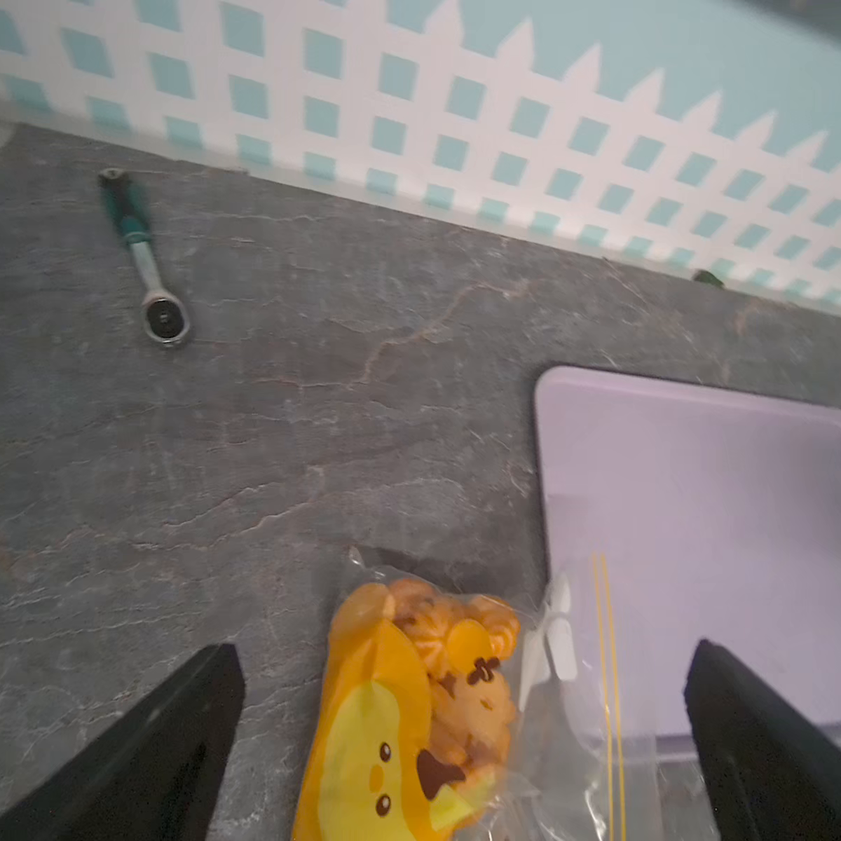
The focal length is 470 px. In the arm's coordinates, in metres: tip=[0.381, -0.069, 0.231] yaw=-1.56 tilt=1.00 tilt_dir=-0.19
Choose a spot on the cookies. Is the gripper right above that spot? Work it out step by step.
Cookies: pixel (462, 632)
Where the gripper would land: (357, 681)
Gap right in the image ≈ 0.059 m
Gap up in the image ≈ 0.024 m
Image right, in the arm's axes = (cos(yaw), sin(yaw)) = (cos(-1.56), sin(-1.56)) = (0.011, -1.000)
Image up, in the arm's axes = (-sin(yaw), cos(yaw)) = (1.000, 0.011)
Move = gap right × image right + gap up × image up = 0.059 × (0.011, -1.000) + 0.024 × (1.000, 0.011) = (0.025, -0.059) m
Target = tip + move = (0.381, -0.069) + (0.025, -0.059) = (0.406, -0.128) m
Length of the move = √(0.025² + (-0.059)²) = 0.064 m
Lined up (within 0.02 m)? 0.064 ≥ 0.02, so no
